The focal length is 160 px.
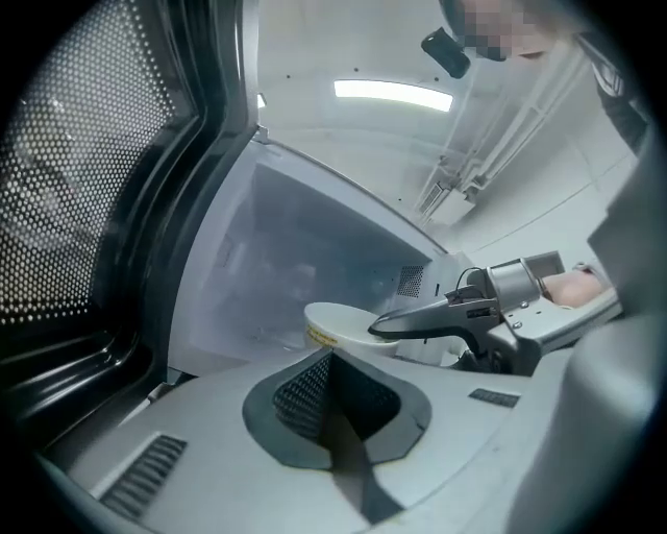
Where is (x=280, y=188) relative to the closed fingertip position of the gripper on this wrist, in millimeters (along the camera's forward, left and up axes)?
(47, 66, 140)

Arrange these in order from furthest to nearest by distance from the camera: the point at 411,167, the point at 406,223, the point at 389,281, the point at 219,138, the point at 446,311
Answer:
the point at 411,167, the point at 389,281, the point at 406,223, the point at 446,311, the point at 219,138

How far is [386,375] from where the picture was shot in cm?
6.5

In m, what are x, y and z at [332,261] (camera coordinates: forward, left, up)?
(0.430, 0.002, 0.018)

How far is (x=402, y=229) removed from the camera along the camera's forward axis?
0.647 ft

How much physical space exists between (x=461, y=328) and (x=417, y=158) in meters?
2.994

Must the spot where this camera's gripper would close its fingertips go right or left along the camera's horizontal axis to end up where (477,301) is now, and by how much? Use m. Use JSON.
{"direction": "right", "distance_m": 0.095}

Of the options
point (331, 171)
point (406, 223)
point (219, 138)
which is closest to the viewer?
point (219, 138)

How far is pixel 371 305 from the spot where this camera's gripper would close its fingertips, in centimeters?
22.4

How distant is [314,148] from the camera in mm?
2514

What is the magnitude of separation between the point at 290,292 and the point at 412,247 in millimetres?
302

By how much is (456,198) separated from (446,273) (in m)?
2.763

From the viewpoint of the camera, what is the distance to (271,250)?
1.208ft

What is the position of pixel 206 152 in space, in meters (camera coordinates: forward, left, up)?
(0.068, 0.078, 0.071)

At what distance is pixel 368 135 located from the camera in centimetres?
199.9

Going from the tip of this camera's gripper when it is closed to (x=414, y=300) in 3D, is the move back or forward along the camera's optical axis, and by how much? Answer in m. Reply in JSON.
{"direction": "forward", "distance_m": 0.126}

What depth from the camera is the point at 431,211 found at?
2.575m

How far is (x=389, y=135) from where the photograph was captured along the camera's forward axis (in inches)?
74.31

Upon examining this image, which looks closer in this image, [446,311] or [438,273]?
[446,311]

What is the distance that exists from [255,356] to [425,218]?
11.667ft

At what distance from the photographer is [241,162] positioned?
0.356 feet

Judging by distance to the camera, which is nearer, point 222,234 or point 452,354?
point 222,234

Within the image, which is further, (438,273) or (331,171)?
(438,273)

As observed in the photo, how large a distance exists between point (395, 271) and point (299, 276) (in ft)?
0.769

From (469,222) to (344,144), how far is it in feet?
8.666

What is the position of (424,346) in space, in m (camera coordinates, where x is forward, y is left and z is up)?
(0.220, -0.148, -0.129)

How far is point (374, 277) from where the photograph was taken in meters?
0.340
